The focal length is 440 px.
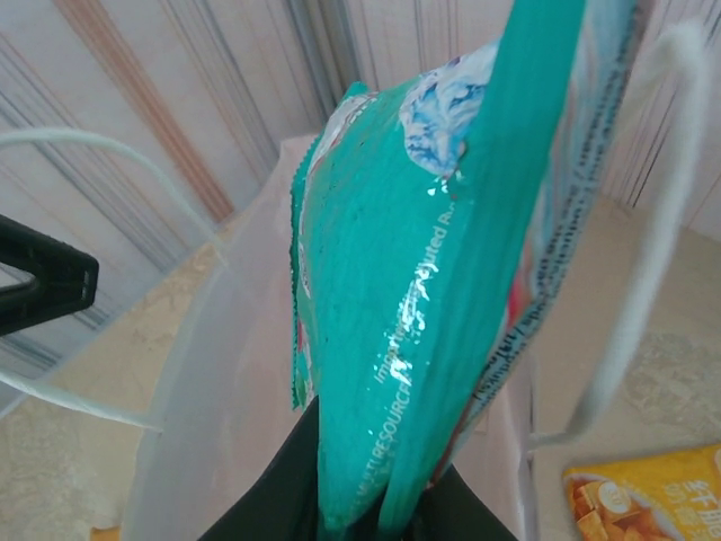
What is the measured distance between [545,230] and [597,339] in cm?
40.4

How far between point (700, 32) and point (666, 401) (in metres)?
0.29

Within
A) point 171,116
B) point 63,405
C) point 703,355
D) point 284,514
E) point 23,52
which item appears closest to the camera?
point 284,514

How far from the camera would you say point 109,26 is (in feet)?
1.46

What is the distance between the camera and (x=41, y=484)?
44.0 cm

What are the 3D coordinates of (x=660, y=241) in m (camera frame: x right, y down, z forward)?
(0.302, -0.026, 0.438)

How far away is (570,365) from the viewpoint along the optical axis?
15.50 inches

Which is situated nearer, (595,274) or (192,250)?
(595,274)

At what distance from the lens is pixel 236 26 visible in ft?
1.75

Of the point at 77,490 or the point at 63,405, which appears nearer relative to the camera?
the point at 77,490

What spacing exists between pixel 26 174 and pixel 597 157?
0.56 metres

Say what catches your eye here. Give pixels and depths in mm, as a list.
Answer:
- teal packet (383, 282): 64 mm

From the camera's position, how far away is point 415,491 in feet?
0.20

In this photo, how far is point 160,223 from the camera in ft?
1.95

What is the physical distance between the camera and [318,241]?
0.295 ft

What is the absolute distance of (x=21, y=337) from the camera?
53.8 cm

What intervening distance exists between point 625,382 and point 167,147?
0.56 meters

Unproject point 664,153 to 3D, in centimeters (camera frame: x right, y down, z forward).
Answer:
(28.4, -10.6, 40.8)
